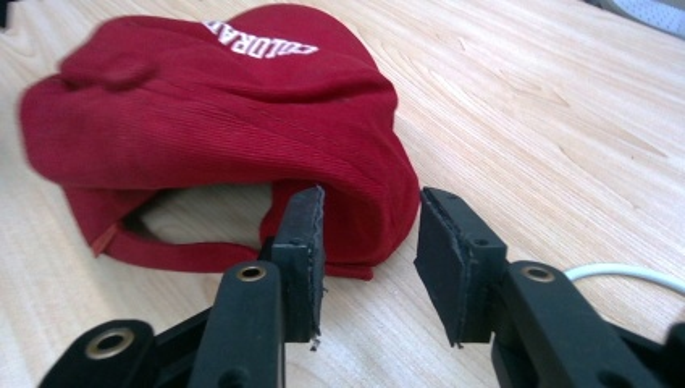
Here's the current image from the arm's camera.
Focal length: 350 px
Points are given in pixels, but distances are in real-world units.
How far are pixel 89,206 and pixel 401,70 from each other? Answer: approx 24 cm
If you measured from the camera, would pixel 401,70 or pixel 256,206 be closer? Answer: Pixel 256,206 is in front.
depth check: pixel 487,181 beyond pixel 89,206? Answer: Yes.
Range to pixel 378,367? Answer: I'd estimate 15 cm.
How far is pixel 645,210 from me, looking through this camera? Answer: 21 cm from the camera.
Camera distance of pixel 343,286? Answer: Estimated at 18 cm.
